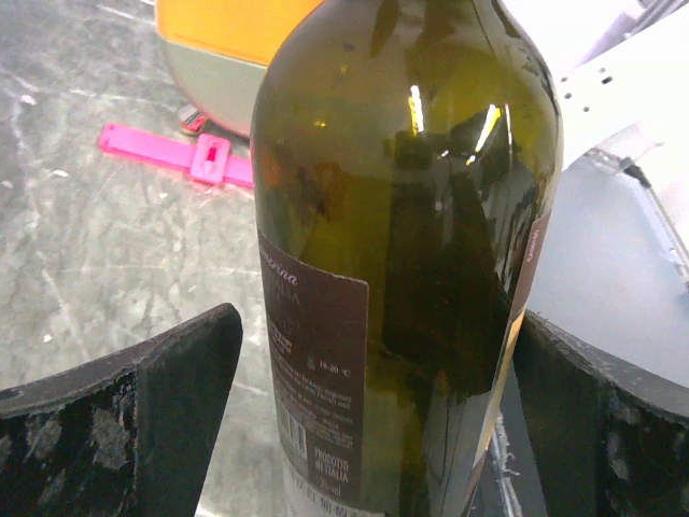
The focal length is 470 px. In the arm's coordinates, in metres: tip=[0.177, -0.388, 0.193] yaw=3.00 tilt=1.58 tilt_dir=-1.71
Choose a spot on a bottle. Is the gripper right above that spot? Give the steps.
Bottle: at (408, 124)
Spot straight below the gripper: (247, 467)
Gap right in the image ≈ -0.026 m, ignoring height (the point only appears right of the landing spot because of the viewpoint)
Gap up in the image ≈ -0.010 m, ignoring height (the point only appears above the landing spot because of the viewpoint)
Image right, in the arm's axes = (cos(yaw), sin(yaw)) = (cos(3.00), sin(3.00)) = (-0.990, 0.141)
Image up, in the arm's axes = (-sin(yaw), cos(yaw)) = (-0.141, -0.990)
Move = gap right × image right + gap up × image up = -0.026 × (-0.990, 0.141) + (-0.010) × (-0.141, -0.990) = (0.027, 0.006) m
Goal = tip + move = (0.177, -0.388) + (0.027, 0.006) = (0.204, -0.382) m
Length of the move = √(0.027² + 0.006²) = 0.028 m
Lined up (within 0.02 m)? 0.028 ≥ 0.02, so no
